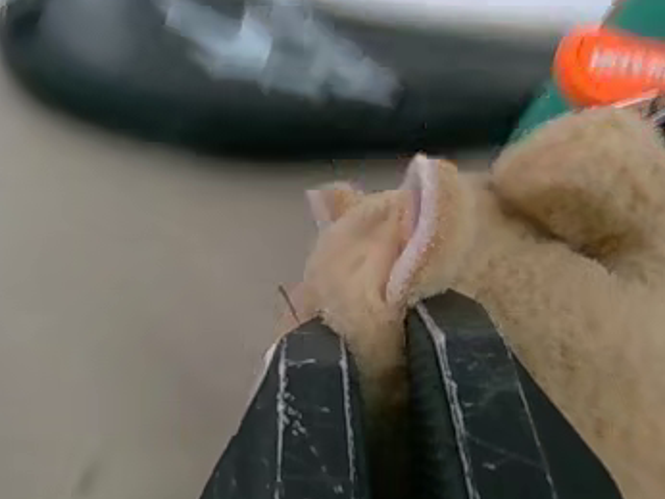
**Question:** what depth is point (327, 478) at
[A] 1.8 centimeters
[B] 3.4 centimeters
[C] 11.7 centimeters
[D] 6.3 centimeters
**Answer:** [D]

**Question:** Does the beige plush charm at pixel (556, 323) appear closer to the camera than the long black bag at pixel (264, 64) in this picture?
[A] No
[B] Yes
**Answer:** [B]

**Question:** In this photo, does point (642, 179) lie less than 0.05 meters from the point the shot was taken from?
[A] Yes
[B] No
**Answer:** [B]

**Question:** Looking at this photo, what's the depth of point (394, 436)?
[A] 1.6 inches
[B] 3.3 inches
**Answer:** [B]

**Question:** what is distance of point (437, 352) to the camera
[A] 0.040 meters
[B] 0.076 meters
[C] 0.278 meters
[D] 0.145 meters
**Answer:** [B]

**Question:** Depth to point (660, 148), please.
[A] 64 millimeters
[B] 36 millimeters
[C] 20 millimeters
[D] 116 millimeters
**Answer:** [D]

